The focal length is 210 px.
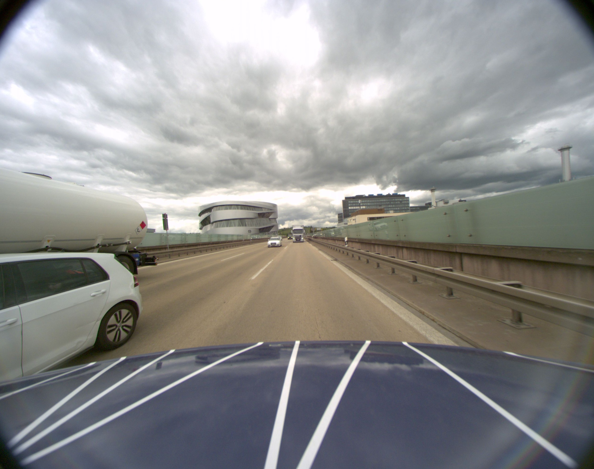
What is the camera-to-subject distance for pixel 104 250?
669 cm

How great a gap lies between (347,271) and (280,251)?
12.5 meters

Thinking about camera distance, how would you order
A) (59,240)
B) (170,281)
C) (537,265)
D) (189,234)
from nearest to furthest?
(537,265)
(59,240)
(170,281)
(189,234)

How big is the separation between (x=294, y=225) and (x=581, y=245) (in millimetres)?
45558

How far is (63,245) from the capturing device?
18.2 feet

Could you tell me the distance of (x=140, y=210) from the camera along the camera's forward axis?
8.33m

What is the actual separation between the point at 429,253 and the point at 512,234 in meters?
2.45

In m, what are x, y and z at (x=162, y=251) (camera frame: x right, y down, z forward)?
(-11.00, 1.17, 16.92)

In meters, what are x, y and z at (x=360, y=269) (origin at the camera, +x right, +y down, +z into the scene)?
(2.73, 1.42, 9.11)

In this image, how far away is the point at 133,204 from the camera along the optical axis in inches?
327

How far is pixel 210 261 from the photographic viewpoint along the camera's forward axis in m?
15.0

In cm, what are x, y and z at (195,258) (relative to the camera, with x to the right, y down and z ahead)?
(-855, 179, 1732)

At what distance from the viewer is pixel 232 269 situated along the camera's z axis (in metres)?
10.8

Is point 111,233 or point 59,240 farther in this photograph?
point 111,233

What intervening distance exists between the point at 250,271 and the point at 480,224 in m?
8.56

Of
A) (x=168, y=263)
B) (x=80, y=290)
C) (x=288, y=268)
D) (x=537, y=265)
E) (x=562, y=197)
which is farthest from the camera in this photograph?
(x=168, y=263)

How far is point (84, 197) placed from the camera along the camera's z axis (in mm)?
6300

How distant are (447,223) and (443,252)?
2.57 feet

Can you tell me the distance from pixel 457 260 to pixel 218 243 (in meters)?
27.6

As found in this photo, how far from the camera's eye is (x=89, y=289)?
2927mm

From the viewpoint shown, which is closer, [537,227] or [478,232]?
[537,227]

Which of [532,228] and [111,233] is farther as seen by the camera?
[111,233]

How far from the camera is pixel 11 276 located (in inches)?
84.1
